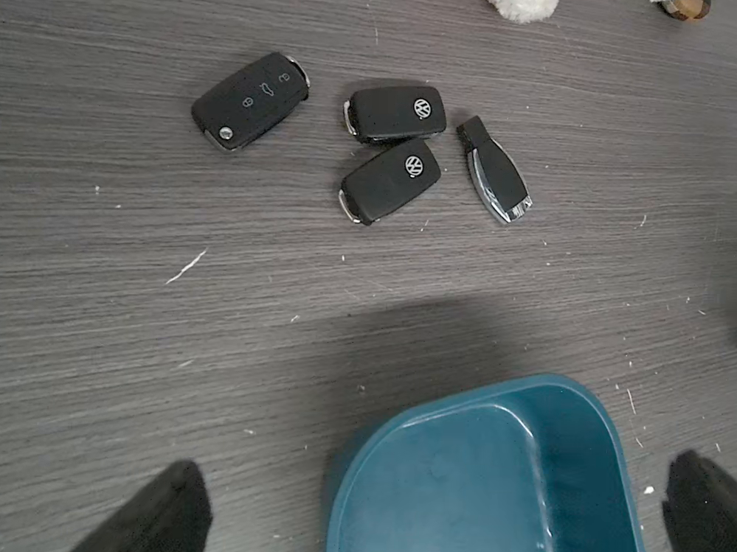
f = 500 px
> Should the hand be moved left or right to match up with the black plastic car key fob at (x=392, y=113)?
Easy: left.
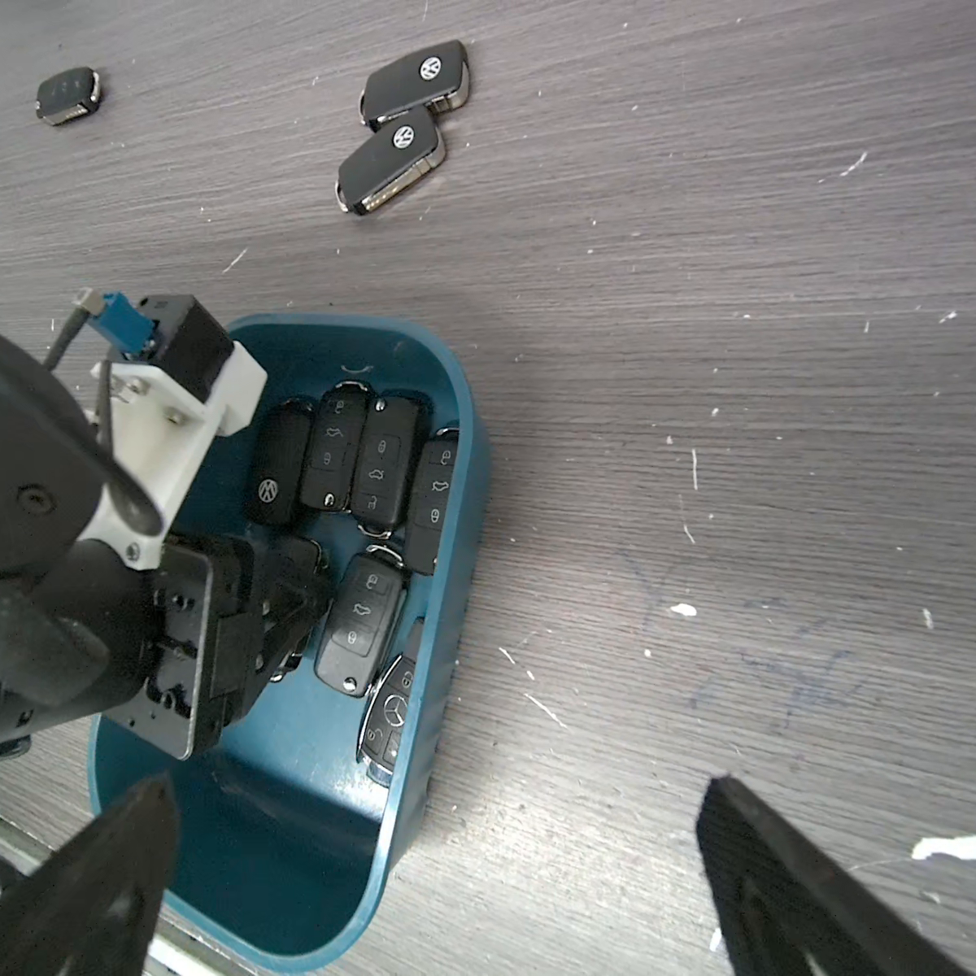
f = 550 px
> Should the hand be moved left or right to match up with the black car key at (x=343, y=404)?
Easy: left.
